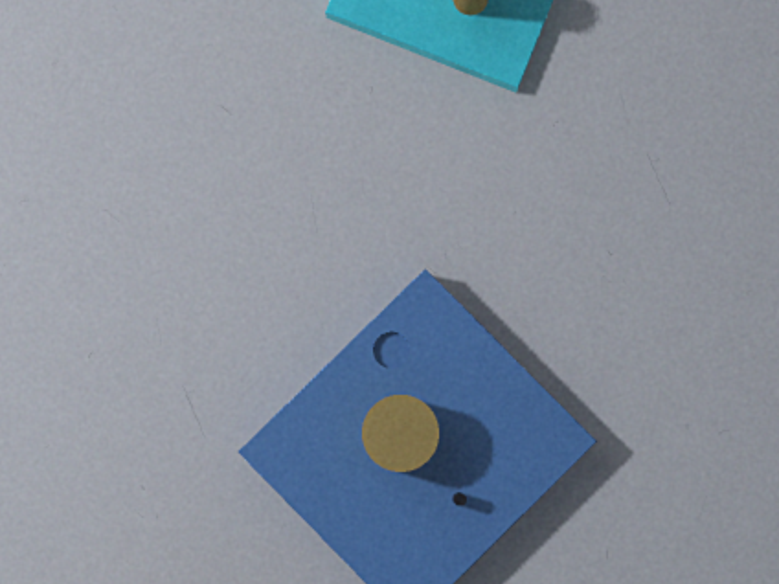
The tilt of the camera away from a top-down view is 7 degrees.
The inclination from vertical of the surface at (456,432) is 90 degrees.
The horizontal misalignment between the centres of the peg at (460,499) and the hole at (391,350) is 3 inches.
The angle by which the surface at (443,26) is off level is 0 degrees.
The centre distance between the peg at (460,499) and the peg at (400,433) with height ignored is 2 inches.
